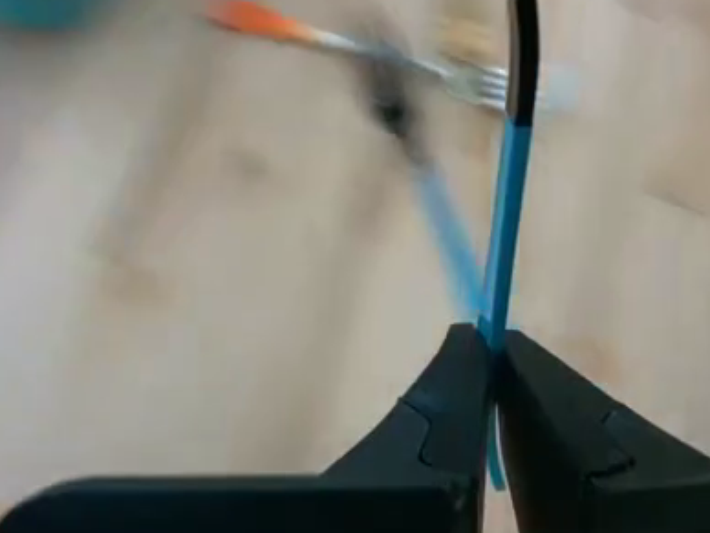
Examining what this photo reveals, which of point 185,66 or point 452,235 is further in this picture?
point 185,66

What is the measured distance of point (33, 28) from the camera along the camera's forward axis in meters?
0.32

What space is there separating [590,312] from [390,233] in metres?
0.11

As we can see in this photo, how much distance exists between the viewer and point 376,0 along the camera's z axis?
0.34m

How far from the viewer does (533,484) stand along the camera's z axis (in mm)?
76

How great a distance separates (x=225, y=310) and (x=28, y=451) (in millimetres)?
100

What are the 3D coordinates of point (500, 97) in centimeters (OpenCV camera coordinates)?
(8.3, -9.6, 32.9)

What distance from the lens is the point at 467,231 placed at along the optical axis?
0.31 metres

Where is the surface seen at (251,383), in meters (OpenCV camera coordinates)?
(-0.047, 0.054, 0.285)

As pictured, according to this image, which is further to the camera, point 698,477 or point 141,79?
point 141,79

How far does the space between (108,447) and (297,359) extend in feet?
0.29

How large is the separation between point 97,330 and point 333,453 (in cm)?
12.3

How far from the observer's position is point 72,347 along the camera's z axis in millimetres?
290

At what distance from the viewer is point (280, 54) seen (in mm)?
334

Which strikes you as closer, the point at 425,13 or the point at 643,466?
the point at 643,466

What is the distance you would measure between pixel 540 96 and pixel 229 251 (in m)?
0.19

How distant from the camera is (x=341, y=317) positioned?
0.29m

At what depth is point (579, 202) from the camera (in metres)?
0.31

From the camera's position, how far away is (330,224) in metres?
0.31

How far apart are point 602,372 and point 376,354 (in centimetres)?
11.5

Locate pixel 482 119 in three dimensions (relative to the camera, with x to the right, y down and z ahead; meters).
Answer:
(0.072, -0.082, 0.325)

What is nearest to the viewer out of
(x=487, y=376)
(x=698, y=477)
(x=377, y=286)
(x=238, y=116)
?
(x=698, y=477)

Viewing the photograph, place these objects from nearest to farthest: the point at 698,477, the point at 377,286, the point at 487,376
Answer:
1. the point at 698,477
2. the point at 487,376
3. the point at 377,286
